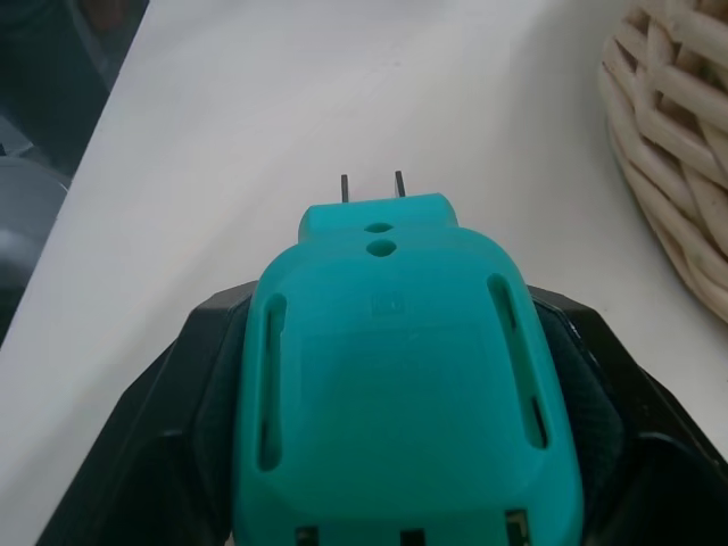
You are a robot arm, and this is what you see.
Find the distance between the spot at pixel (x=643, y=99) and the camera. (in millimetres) 104 mm
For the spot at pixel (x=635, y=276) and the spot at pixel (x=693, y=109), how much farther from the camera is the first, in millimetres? 27 mm
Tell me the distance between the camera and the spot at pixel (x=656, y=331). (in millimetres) 110 mm
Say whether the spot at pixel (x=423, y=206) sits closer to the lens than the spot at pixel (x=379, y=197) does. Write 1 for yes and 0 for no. 1
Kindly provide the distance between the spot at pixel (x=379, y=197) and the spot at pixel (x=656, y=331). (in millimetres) 82 mm
